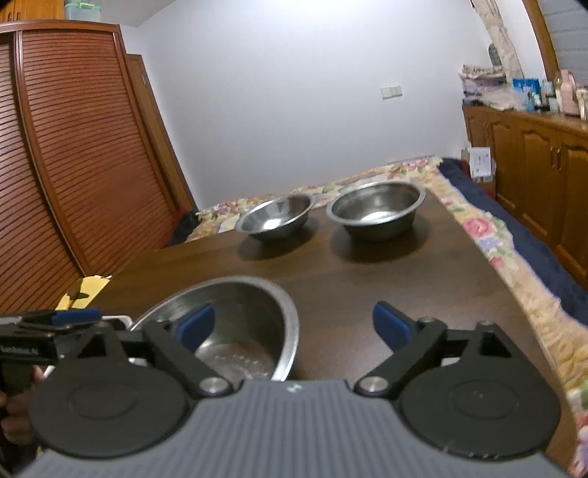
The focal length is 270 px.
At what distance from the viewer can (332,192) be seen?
132.1cm

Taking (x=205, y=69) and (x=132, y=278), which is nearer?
(x=132, y=278)

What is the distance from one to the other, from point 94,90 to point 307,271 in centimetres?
133.9

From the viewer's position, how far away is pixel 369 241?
0.315 m

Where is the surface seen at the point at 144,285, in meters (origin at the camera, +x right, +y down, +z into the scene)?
(-0.266, 0.077, 0.422)

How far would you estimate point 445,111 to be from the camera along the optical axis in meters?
1.701

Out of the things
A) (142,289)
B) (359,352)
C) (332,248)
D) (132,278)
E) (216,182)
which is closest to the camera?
(359,352)

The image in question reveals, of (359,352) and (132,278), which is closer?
(359,352)

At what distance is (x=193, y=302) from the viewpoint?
0.215 metres

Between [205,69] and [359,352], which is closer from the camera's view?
[359,352]

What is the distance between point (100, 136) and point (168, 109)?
1.344 m

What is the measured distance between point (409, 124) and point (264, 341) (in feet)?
6.863

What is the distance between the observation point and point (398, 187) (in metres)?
0.339

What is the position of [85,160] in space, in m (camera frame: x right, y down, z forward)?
(-0.880, -0.337, 0.846)

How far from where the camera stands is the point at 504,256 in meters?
0.545

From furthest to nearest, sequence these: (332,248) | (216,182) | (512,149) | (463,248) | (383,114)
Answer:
(216,182) > (383,114) > (512,149) > (332,248) > (463,248)

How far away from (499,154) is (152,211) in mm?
2069

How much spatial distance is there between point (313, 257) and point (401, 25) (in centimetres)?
212.9

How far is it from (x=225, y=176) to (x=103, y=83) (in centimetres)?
141.4

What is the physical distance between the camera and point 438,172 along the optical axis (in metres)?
1.119

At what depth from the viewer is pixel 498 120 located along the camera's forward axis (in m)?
1.174

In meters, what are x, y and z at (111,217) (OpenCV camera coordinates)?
(-0.795, -0.106, 0.977)

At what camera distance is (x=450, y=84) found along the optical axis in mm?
1583
